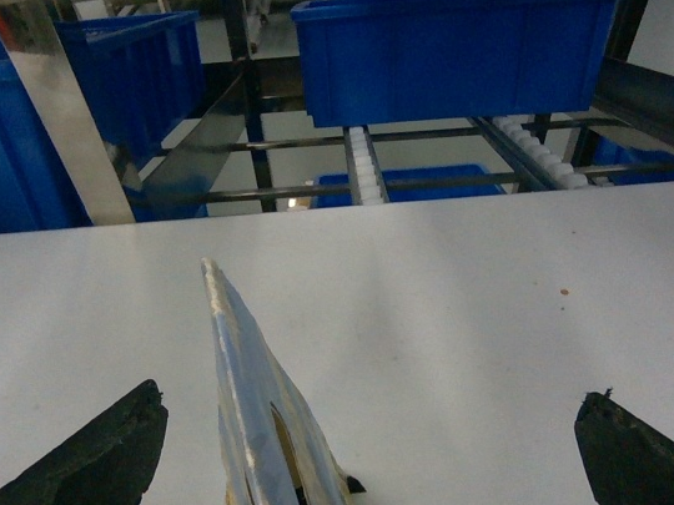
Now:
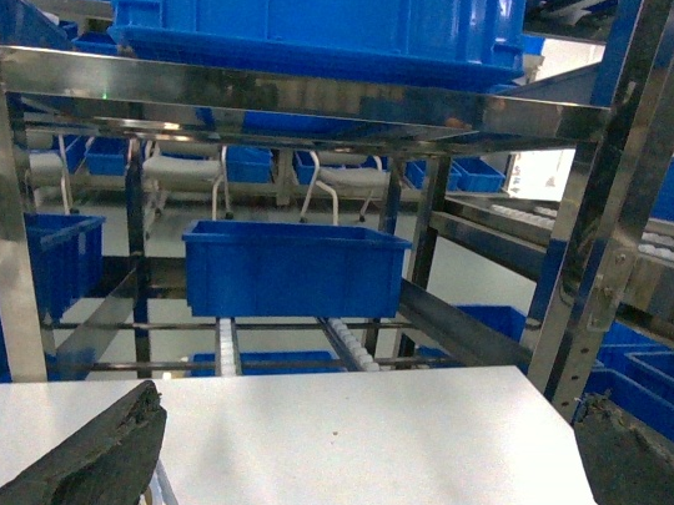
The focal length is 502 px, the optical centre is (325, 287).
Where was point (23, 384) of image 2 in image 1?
[105, 228]
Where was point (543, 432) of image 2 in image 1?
out of view
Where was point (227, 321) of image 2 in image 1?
[359, 130]
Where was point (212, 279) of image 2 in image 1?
[336, 75]
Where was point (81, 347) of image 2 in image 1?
[183, 175]
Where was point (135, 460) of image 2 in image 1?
on the gripper
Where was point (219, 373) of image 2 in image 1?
[358, 199]
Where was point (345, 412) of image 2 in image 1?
[571, 255]
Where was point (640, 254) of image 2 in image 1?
out of view
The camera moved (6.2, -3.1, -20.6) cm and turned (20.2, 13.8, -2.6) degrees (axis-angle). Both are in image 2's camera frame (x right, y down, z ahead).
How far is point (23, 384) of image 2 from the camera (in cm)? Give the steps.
Match in image 1: (105, 228)
Lens distortion: small
Without the rotation = (105, 228) rotated by (-20.2, -13.8, 2.6) degrees = (-68, 398)
Parallax in x = -68 - 23 = -91 px
Pixels from centre = -68 - 325 = -393 px
Depth = (focal length × move right - pixels from centre × move ahead) / parallax = (502 × 6.2 - (-393) × (-20.6)) / (-91) = (3112.4 - 8095.8) / (-91) = -4983.4 / (-91) = 54.8 cm
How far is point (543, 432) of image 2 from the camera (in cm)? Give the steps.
Match in image 1: out of view, so can't triangulate
Depth ≈ 57.7 cm
